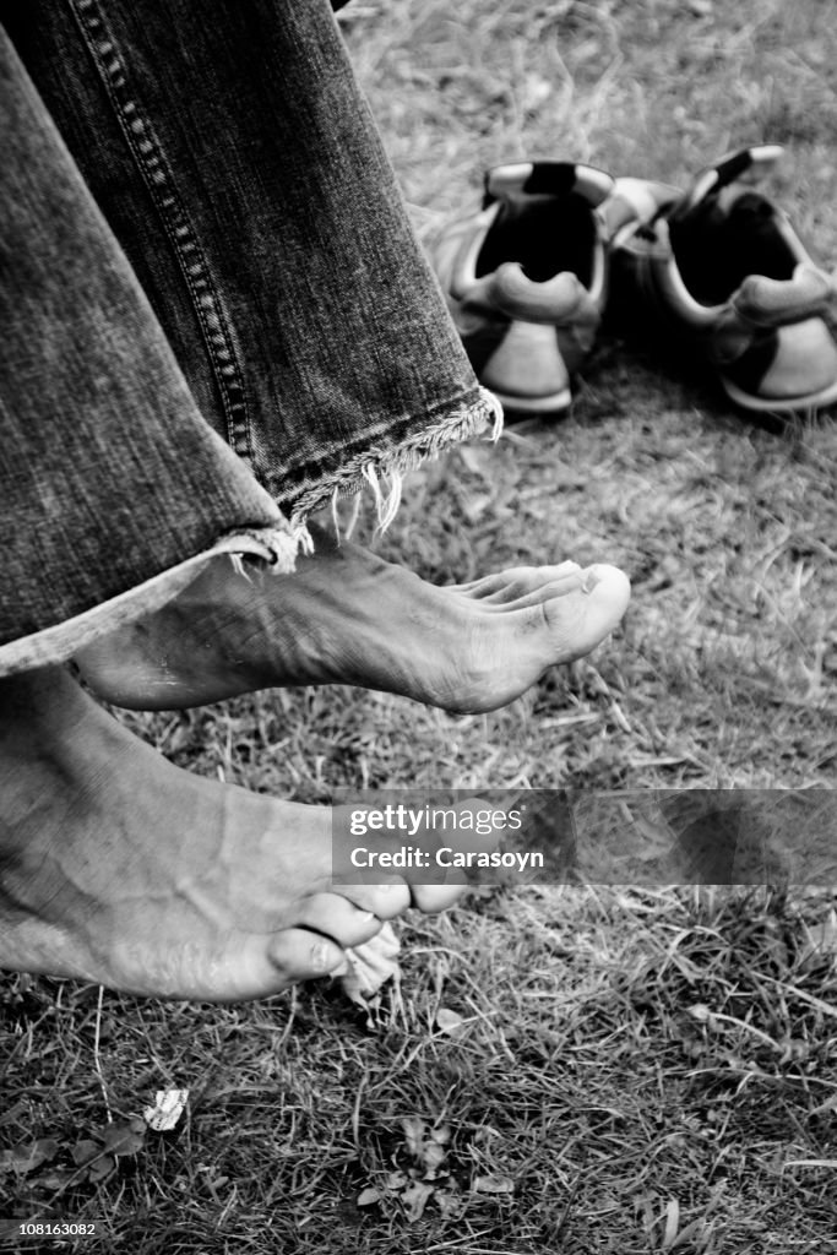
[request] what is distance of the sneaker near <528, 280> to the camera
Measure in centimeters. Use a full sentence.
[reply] In camera coordinates, the sneaker near <528, 280> has a depth of 90.9 centimeters.
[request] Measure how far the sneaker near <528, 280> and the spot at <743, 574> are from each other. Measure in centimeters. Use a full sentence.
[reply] From the sneaker near <528, 280> to the spot at <743, 574> it is 19.8 centimeters.
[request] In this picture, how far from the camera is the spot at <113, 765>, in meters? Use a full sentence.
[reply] From where the picture was taken, the spot at <113, 765> is about 0.675 meters away.
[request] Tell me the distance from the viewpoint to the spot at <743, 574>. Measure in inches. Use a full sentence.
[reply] The depth of the spot at <743, 574> is 34.3 inches.
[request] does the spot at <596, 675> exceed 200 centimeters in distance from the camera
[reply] no
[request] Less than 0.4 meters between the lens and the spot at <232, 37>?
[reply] no
